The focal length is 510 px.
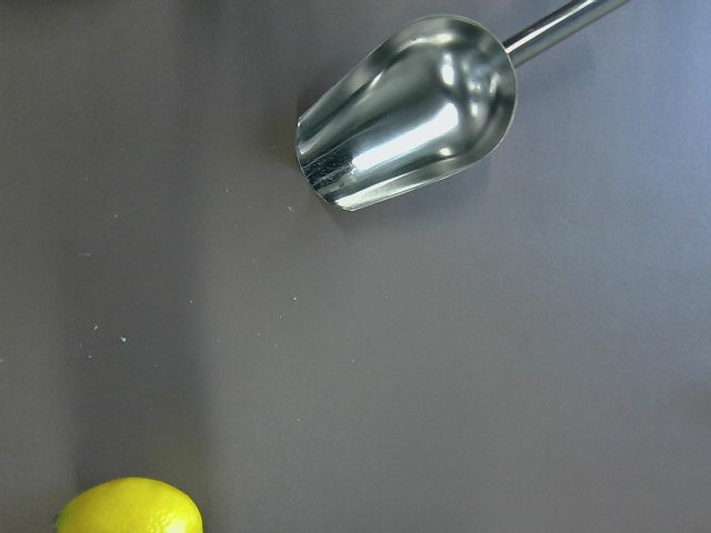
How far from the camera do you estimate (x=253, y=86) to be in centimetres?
34.7

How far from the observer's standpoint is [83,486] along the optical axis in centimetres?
34.7

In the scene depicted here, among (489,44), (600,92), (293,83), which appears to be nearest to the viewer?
(489,44)

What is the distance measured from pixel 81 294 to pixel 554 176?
340 mm

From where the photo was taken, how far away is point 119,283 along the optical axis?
34.3 centimetres

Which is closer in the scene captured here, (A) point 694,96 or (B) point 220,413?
(B) point 220,413

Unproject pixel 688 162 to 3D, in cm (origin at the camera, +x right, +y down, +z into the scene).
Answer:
(25.0, -7.7, 38.7)

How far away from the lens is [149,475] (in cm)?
35.2

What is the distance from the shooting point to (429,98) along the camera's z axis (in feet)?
1.10

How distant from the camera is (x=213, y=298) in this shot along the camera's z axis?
0.35m

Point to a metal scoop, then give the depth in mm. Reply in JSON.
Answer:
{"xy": [411, 112], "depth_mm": 336}

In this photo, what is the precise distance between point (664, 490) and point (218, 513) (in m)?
0.34

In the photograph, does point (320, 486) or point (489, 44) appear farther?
point (320, 486)

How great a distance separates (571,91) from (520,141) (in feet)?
0.17

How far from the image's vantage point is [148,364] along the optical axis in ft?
1.14

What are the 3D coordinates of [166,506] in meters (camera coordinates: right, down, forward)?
(-0.118, 0.150, 0.316)

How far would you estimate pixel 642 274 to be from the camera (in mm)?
387

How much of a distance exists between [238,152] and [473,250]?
0.18 m
